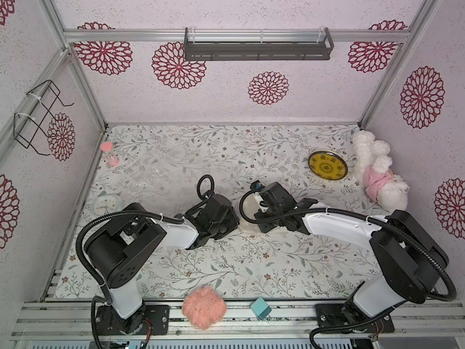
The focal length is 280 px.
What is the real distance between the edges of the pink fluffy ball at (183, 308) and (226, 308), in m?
0.117
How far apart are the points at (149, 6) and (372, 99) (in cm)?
95.1
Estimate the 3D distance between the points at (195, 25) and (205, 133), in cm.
44.6
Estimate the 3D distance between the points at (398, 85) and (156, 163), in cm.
98.2
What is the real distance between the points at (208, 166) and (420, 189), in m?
0.751
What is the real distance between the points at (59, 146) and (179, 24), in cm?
59.5
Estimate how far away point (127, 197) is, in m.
0.967
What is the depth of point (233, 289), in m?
0.808
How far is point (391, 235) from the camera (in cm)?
46.3
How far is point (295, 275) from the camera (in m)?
0.833
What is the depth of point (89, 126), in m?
1.179
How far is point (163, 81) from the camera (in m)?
1.111
